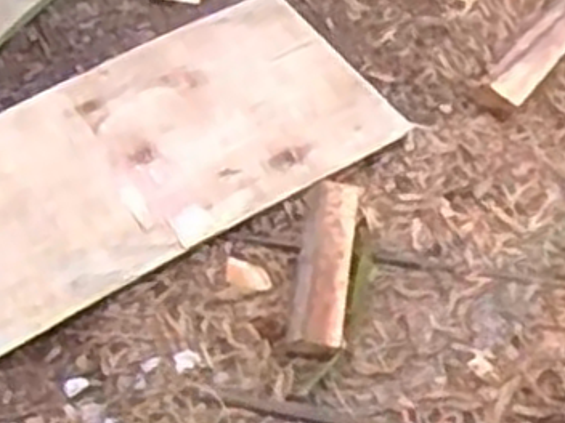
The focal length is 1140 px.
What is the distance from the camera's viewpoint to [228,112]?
1.392 m

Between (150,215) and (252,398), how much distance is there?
0.784ft

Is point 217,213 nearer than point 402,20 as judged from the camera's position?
Yes

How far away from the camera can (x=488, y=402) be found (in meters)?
1.219

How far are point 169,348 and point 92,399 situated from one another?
102mm

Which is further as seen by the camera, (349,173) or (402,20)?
(402,20)

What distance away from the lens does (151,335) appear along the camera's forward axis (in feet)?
4.059

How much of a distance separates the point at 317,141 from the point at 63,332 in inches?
15.04

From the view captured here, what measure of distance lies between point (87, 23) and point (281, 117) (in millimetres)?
281

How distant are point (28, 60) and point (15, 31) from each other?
1.64 inches

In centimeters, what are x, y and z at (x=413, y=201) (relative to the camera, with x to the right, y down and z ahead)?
(15.1, -1.2, 135.4)

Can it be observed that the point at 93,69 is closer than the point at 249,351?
No

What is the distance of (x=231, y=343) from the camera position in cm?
124.6

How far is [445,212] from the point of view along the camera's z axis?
53.11 inches

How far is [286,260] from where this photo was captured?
50.89 inches

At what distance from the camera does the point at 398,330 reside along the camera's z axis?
1257 mm

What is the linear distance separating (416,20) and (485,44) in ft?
0.312

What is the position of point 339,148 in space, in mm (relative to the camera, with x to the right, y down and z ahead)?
(67, -76, 1376)

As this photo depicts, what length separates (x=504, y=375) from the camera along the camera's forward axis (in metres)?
1.237

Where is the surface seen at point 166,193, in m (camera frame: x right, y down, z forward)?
(-0.133, -0.021, 1.307)

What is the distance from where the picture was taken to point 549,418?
3.993ft
